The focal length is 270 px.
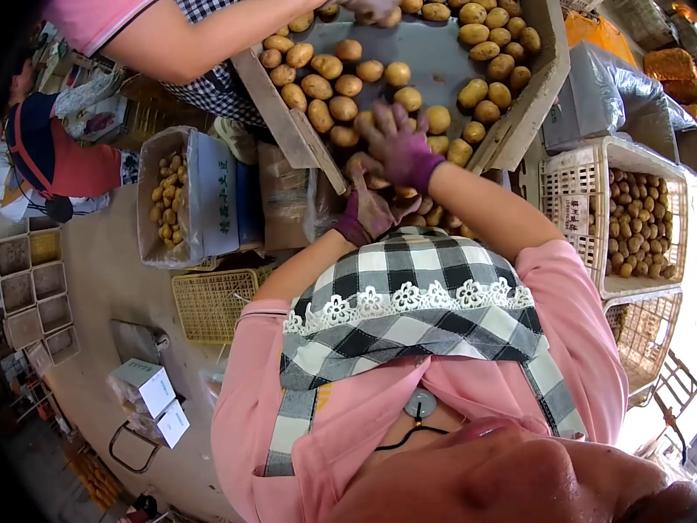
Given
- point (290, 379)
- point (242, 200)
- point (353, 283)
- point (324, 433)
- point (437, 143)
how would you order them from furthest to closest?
point (242, 200), point (437, 143), point (353, 283), point (290, 379), point (324, 433)

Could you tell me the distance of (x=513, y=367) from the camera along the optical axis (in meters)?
0.159

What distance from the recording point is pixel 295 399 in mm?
179

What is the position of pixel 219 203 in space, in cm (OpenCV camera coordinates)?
(-42.5, -18.8, 79.7)

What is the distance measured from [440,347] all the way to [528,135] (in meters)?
0.373

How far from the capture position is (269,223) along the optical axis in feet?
2.940

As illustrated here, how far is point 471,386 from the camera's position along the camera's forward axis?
152mm

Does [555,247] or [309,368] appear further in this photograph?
[555,247]

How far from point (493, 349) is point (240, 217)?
3.160 ft

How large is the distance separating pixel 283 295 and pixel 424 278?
196 millimetres

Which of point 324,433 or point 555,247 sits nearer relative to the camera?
point 324,433

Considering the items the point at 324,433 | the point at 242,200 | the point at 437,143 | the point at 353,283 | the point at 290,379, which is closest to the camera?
the point at 324,433

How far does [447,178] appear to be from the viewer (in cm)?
31.9

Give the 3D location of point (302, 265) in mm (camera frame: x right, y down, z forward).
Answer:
(-66, 5, 378)

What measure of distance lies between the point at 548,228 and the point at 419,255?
0.596 ft

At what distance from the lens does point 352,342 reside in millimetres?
197

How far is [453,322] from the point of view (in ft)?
0.616

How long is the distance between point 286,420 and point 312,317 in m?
0.086

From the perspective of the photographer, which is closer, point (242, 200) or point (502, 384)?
point (502, 384)

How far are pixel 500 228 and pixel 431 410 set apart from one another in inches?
8.94

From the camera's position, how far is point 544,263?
0.767 ft

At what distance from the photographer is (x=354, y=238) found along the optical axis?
0.407 meters

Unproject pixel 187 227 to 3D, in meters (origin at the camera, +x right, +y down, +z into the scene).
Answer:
(-0.457, -0.095, 0.658)
